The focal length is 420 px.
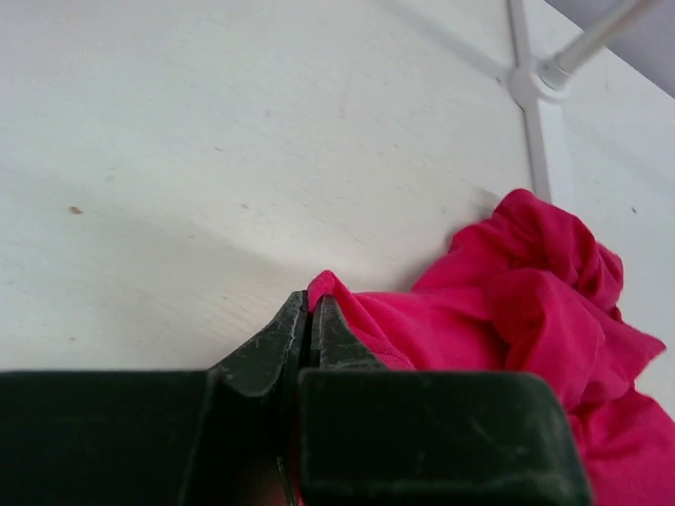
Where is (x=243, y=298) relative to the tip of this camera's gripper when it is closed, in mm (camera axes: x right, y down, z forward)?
(-53, 11, 130)

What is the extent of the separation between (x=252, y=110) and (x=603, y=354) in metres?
0.321

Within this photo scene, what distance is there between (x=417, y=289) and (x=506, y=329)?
67 mm

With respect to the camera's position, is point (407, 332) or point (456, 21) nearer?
point (407, 332)

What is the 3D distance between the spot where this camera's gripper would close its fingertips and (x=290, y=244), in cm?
15.6

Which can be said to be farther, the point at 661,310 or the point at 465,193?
the point at 661,310

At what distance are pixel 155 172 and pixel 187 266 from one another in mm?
70

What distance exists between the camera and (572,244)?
0.314 metres

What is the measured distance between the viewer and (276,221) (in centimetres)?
30.3

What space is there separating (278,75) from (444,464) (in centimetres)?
35.5

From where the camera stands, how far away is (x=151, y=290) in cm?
26.1

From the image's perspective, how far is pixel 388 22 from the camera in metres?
0.401

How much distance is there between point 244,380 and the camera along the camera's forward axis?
0.245 feet

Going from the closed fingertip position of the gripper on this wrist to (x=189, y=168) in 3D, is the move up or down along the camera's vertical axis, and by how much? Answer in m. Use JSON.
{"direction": "up", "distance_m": 0.080}

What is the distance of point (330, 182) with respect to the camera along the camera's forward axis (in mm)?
328

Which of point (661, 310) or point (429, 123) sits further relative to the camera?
point (661, 310)

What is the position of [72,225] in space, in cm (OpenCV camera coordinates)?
(-16.1, -2.0, 25.6)

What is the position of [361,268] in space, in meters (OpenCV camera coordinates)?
(0.024, 0.009, 0.316)

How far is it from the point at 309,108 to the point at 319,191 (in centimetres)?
7.5

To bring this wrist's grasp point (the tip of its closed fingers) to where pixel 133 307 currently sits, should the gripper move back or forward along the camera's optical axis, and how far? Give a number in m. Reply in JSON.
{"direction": "forward", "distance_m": 0.105}

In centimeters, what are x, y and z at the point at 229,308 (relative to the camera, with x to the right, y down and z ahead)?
(-6.6, 3.4, 27.4)

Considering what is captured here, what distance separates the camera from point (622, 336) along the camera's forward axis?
12.15 inches

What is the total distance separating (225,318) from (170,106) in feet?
0.526

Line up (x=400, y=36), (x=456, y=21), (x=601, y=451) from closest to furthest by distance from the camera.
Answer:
1. (x=601, y=451)
2. (x=400, y=36)
3. (x=456, y=21)

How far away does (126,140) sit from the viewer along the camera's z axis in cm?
28.3

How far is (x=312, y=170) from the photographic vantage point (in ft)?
1.069

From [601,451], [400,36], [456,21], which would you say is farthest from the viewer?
[456,21]
